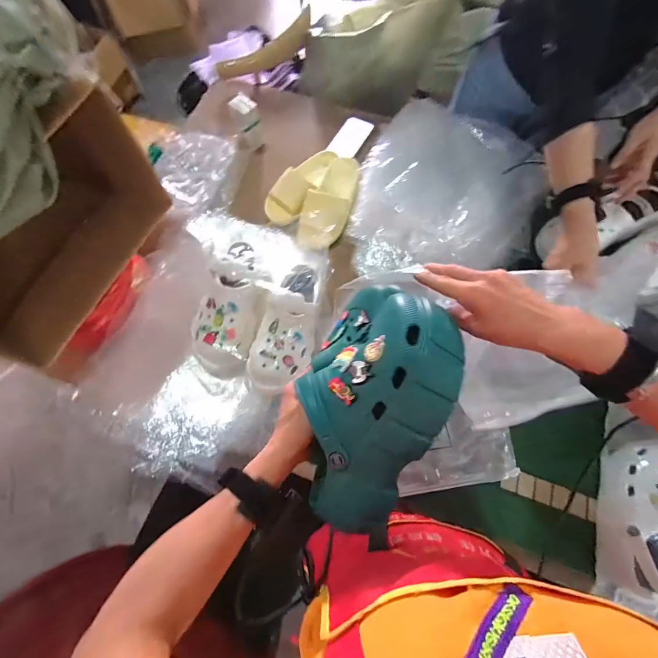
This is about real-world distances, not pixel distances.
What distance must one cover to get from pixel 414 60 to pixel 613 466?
115.2 centimetres

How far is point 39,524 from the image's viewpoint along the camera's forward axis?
4.307 ft

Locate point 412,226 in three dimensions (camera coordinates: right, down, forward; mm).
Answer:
(193, -234, 763)

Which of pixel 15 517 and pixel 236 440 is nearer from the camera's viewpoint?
pixel 236 440

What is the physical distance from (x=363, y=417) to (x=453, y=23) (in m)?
1.819

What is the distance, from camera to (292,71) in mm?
1254

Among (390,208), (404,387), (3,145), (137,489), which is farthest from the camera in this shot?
(137,489)

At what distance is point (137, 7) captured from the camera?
192.3 centimetres

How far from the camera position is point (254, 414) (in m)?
0.656

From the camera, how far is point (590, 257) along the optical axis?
521 mm

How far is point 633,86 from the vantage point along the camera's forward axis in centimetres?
79.1

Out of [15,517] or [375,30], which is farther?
[15,517]

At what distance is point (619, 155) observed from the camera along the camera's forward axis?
26.26 inches

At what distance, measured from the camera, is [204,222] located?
789 millimetres

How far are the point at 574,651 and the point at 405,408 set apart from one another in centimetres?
17.4

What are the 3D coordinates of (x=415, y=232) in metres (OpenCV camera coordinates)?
(0.198, -0.220, 0.758)

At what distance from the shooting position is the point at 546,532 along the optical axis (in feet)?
1.890

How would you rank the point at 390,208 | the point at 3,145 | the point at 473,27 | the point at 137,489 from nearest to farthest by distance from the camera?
the point at 3,145
the point at 390,208
the point at 137,489
the point at 473,27

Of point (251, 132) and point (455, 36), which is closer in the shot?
point (251, 132)

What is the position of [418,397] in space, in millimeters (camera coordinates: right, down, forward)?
(82, 63, 305)

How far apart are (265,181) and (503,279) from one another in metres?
0.849

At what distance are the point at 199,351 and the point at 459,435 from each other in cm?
52.4

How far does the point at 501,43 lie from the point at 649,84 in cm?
34.8
